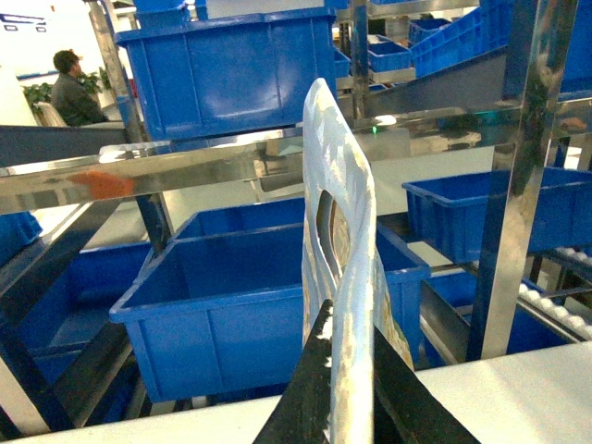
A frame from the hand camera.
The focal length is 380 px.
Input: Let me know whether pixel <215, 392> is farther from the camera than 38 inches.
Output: no
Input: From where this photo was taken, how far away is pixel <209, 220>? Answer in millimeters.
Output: It's roughly 1158 millimeters from the lens.
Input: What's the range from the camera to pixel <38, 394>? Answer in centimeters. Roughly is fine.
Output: Estimated at 48 centimeters.
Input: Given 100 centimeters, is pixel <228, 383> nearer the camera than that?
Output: yes
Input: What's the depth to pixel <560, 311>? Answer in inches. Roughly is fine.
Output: About 27 inches.
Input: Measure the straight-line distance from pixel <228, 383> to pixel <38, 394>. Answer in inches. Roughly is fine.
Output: Approximately 10 inches.
